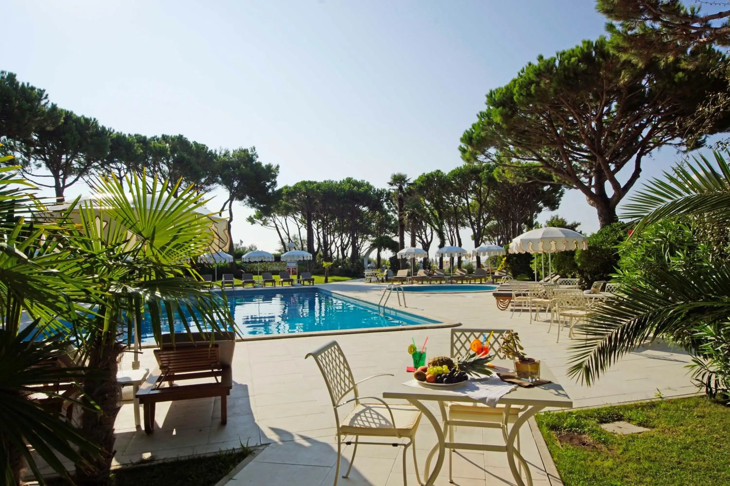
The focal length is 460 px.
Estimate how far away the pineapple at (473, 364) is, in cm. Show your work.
Endpoints: (457, 364), (491, 367)
Physical size ≈ 20.0 cm
Size in the image = √((491 - 457)² + (367 - 364)²) = 34 px
Depth = focal length × physical size / size in the image = 460 × 20.0 / 34 = 270.6 cm
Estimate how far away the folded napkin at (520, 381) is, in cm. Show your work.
Endpoints: (497, 373), (550, 383)
Physical size ≈ 30.6 cm
Size in the image = √((550 - 497)² + (383 - 373)²) = 54 px
Depth = focal length × physical size / size in the image = 460 × 30.6 / 54 = 260.7 cm
